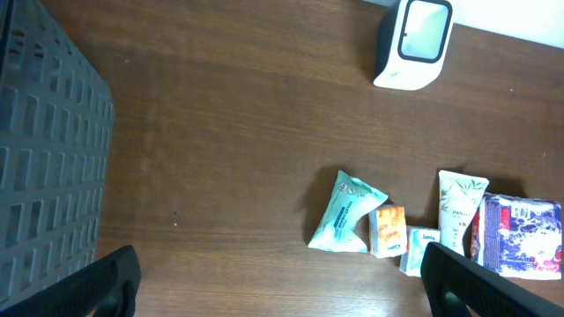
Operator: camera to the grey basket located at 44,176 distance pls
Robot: About 21.7 cm
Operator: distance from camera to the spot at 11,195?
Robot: About 17.9 cm
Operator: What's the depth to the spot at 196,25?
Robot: About 42.4 cm
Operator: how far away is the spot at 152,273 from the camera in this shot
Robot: About 39.7 cm
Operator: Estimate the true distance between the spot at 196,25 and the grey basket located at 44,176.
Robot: About 30.2 cm
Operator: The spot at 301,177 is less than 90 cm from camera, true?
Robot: Yes
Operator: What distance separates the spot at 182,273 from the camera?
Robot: About 40.5 cm
